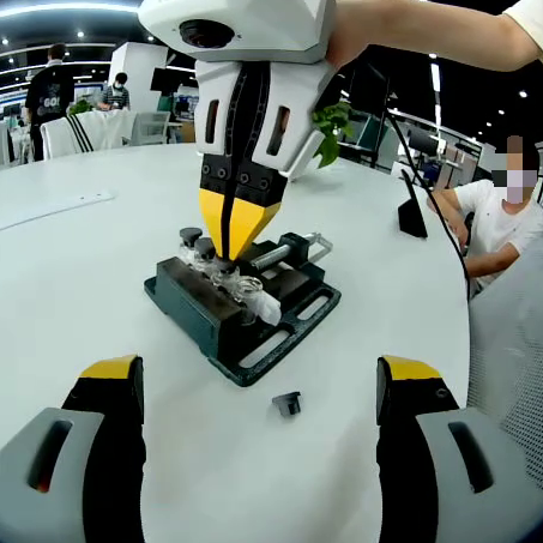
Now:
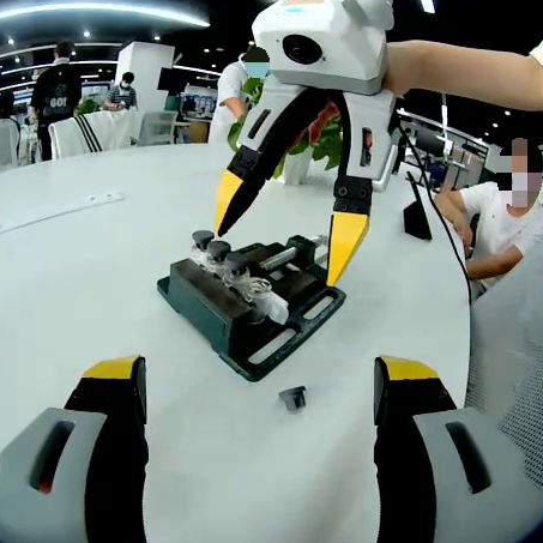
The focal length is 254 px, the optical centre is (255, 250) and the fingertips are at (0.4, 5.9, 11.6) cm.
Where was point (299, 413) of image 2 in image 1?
[294, 419]
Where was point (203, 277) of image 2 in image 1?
[191, 276]
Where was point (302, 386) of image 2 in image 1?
[297, 392]
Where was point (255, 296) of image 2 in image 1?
[246, 296]
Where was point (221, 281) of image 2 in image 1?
[209, 280]
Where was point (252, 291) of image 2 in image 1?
[242, 291]
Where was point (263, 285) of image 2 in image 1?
[253, 285]
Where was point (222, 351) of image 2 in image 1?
[211, 355]
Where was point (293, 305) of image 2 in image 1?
[285, 305]
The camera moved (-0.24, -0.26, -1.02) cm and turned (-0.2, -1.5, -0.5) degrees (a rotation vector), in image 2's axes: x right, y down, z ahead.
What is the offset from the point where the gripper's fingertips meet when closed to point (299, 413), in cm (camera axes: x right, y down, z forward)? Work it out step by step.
Same point in image 1: (294, 419)
Lens distortion: too large to triangulate
Depth by eye: about 15.1 cm
Right of the camera: about 3.1 cm
Down from the camera: about 11.6 cm
From the fingertips = (right, down, depth) - fingertips = (3.1, 11.6, 15.1) - (0.4, 5.9, 11.6) = (2.7, 5.7, 3.5) cm
Between the fingers? no
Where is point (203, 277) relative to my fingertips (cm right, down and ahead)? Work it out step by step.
Same point in image 1: (191, 276)
Lens distortion: small
Without the rotation = (191, 276) rotated by (0.2, 1.5, 0.5) degrees = (198, 274)
Parallax in x = 198 - 203 = -5 px, too small to triangulate
Depth by eye: about 20.0 cm
Right of the camera = (x - centre x) * depth / focal length = (203 - 255) * 20.0 / 254 = -4.1 cm
Down from the camera = (y - centre y) * depth / focal length = (277 - 250) * 20.0 / 254 = 2.1 cm
From the fingertips = (right, down, depth) - fingertips = (-4.1, 2.1, 20.0) - (0.4, 5.9, 11.6) = (-4.5, -3.8, 8.4) cm
Between the fingers? no
